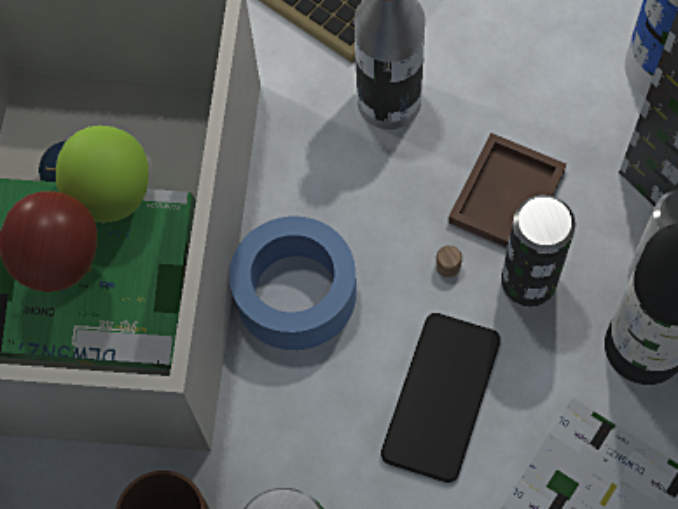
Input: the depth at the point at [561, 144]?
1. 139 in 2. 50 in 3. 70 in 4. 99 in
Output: 2
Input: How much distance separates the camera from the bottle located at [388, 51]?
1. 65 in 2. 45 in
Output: 2
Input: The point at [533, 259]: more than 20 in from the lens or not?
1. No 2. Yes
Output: 2
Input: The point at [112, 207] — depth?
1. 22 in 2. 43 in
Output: 2
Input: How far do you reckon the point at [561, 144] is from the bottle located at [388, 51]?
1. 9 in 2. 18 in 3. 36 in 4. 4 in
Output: 1
